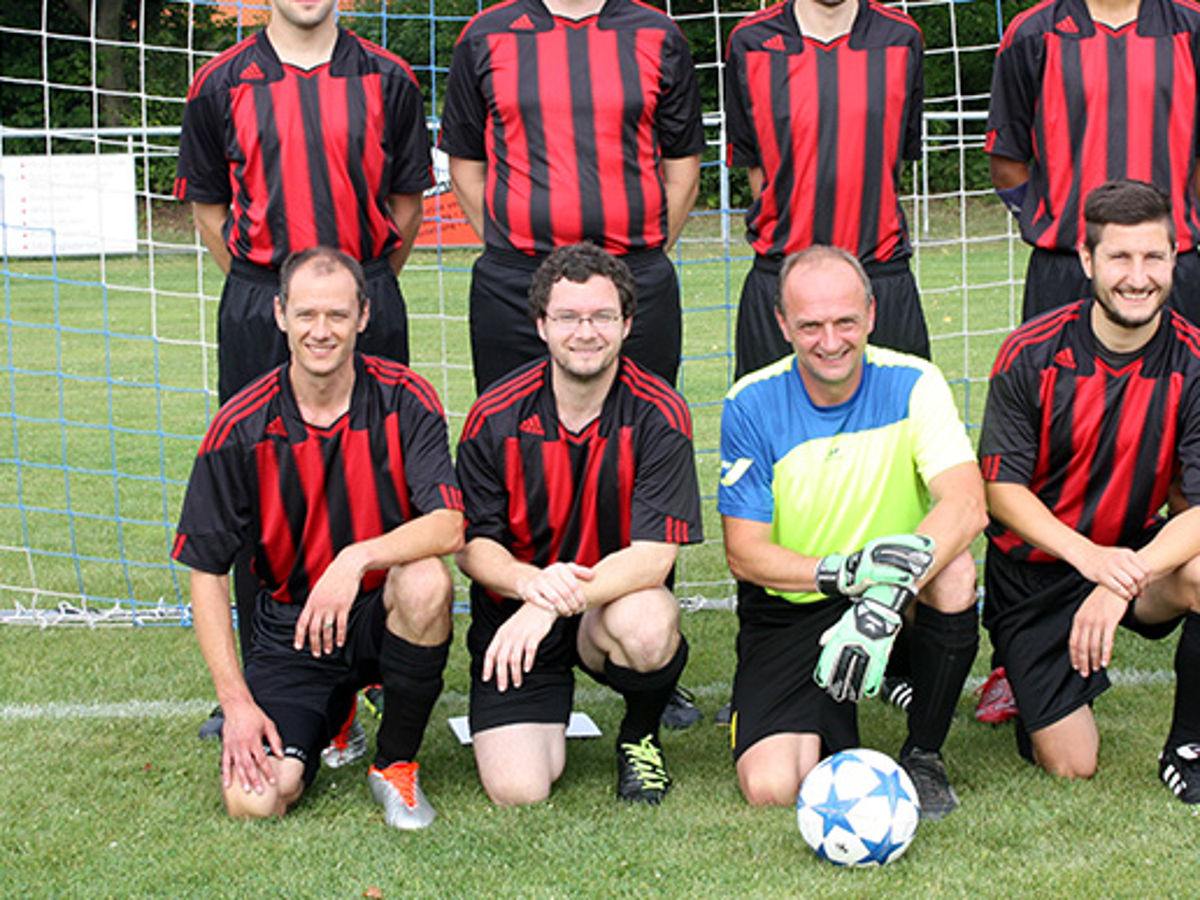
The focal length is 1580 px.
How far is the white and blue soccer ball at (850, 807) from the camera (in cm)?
290.4
